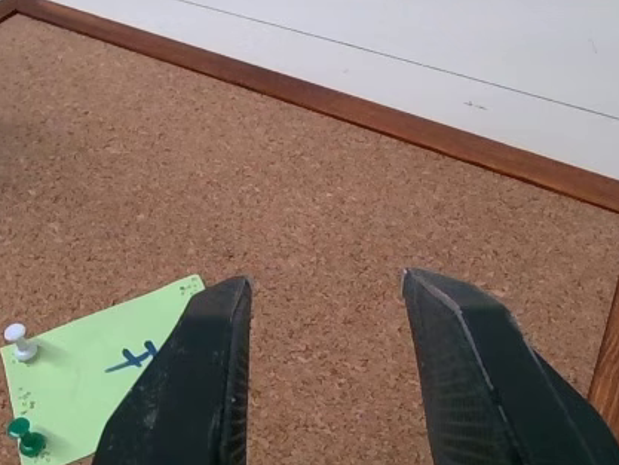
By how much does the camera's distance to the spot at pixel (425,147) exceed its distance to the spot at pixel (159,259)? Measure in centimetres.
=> 4.6
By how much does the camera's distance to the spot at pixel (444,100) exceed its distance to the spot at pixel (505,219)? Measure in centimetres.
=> 5.7
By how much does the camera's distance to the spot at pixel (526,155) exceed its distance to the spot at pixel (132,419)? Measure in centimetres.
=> 20.8
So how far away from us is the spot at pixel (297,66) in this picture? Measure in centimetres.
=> 31.8
